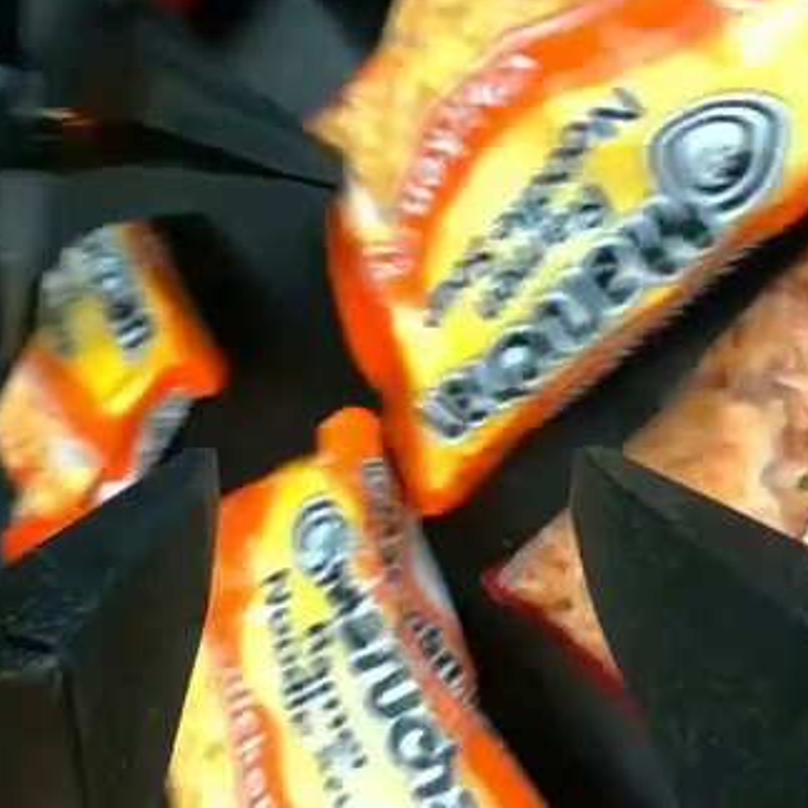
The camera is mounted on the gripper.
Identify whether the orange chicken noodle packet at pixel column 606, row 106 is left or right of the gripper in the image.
right
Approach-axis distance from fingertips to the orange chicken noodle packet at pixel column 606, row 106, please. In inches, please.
2.8 inches
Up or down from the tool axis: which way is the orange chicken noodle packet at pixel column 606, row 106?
up
